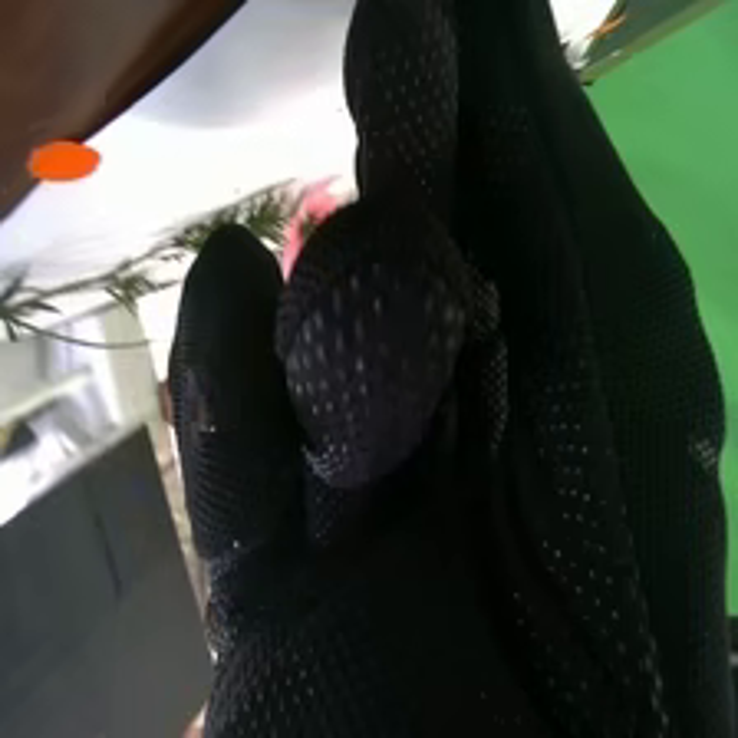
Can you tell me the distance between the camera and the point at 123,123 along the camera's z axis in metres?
0.092

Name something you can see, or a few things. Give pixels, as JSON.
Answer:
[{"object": "pink flower", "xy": [314, 215]}, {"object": "green sprig", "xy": [140, 281]}]

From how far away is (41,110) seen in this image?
7.7 centimetres

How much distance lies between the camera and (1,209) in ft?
0.316

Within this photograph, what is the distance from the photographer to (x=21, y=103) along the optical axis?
73mm
